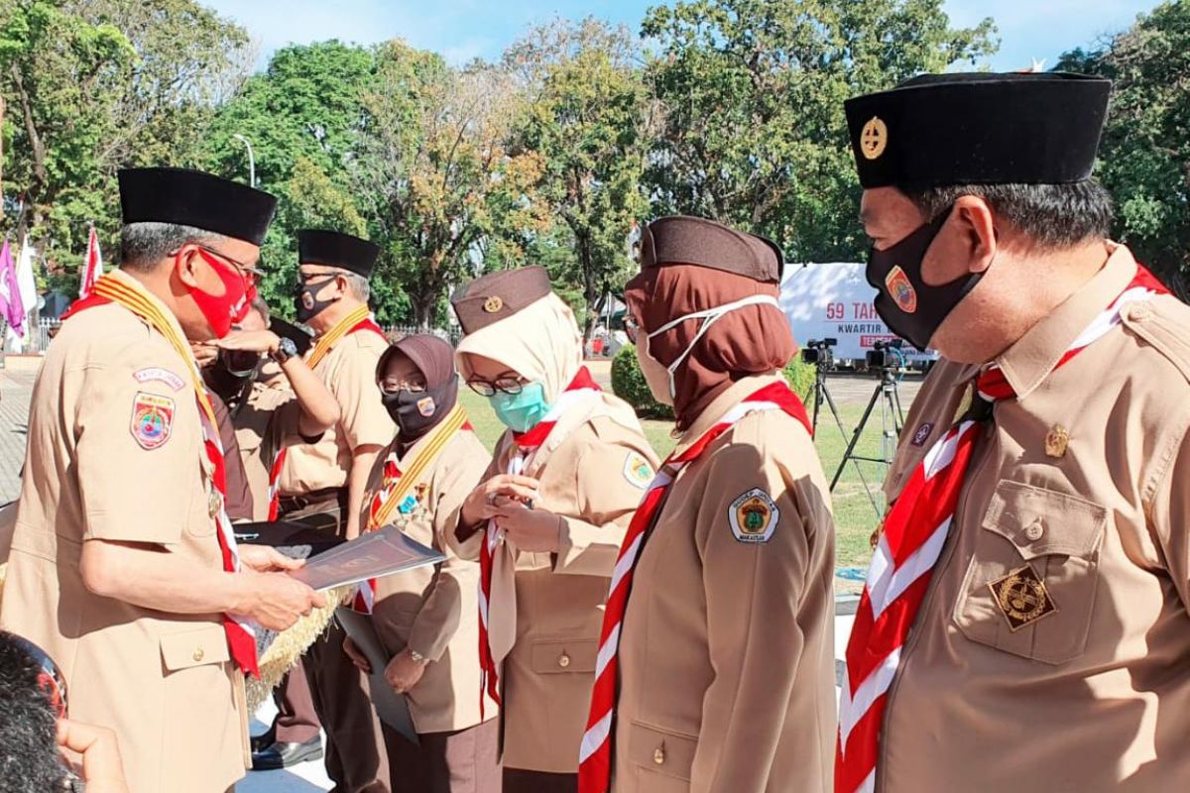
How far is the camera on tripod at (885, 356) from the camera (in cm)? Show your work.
Opposite edges: (865, 357), (904, 357)
Actual span ≈ 33.3 cm
Span in the image = 904 − 865 = 39 px
Focal length ≈ 1050 px
Distance from the camera = focal length × actual span ÷ span in the image = 1050 × 33.3 ÷ 39 = 896.5 cm
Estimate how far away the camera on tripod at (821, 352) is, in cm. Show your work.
Opposite edges: (801, 351), (834, 351)
Actual span ≈ 30.7 cm
Span in the image = 834 − 801 = 33 px
Distance from the camera = focal length × actual span ÷ span in the image = 1050 × 30.7 ÷ 33 = 976.8 cm
